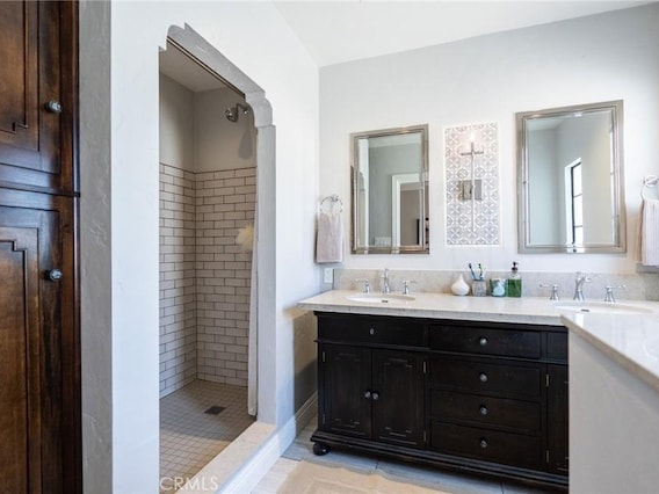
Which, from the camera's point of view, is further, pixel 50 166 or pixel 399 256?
pixel 399 256

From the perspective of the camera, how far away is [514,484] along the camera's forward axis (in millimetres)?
1755

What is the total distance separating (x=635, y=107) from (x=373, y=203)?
1.69 meters

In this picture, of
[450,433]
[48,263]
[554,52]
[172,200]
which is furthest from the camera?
[172,200]

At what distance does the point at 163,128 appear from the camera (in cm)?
277

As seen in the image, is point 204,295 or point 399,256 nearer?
point 399,256

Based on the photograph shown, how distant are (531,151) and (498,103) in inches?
15.6

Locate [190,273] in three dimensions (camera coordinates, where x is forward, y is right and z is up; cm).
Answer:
(305, -123, -23)

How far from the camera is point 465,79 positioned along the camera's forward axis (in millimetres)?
2394

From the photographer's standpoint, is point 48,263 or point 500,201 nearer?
point 48,263

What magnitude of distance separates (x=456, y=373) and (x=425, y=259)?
0.89m

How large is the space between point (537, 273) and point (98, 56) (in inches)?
97.4

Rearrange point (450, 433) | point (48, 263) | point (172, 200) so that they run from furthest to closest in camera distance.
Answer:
point (172, 200) → point (450, 433) → point (48, 263)

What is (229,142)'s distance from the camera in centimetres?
303

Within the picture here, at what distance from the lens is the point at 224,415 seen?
7.96 feet

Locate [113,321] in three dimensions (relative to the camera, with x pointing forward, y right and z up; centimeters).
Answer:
(104, -65, -23)

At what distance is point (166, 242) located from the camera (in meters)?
2.80

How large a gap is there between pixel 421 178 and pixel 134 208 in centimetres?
193

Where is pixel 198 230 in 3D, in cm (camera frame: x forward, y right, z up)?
(312, -118, 15)

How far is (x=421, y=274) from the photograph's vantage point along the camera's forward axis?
8.05 ft

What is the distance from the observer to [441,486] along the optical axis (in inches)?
69.1

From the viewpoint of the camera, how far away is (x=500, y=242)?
2.31 metres

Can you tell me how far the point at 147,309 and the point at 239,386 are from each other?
2.03 meters
